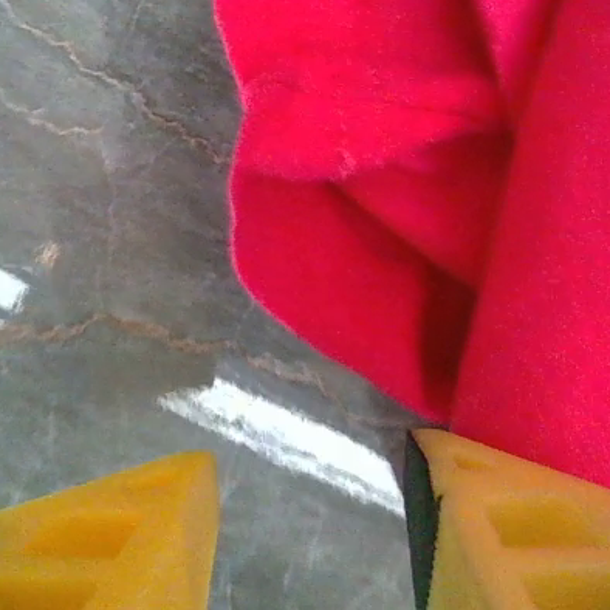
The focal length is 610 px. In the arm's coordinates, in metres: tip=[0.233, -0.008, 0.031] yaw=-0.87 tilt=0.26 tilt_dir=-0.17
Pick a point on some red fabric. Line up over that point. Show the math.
Red fabric: at (517, 183)
Going straight down, the gripper lands at: (287, 392)
Offset right in the picture ≈ 0.030 m
Offset up in the picture ≈ 0.043 m
Picture right, in the arm's axes = (cos(yaw), sin(yaw)) = (cos(-0.87), sin(-0.87)) = (0.645, -0.764)
Picture up, in the arm's axes = (-sin(yaw), cos(yaw)) = (0.764, 0.645)
Move = offset right * picture right + offset up * picture up = 0.030 * (0.645, -0.764) + 0.043 * (0.764, 0.645) = (0.052, 0.005) m
New position = tip + move = (0.233, -0.008) + (0.052, 0.005) = (0.285, -0.003) m
Length of the move = sqrt(0.052^2 + 0.005^2) = 0.052 m
Lined up to begin with (within 0.02 m)? 0.052 >= 0.02, so no
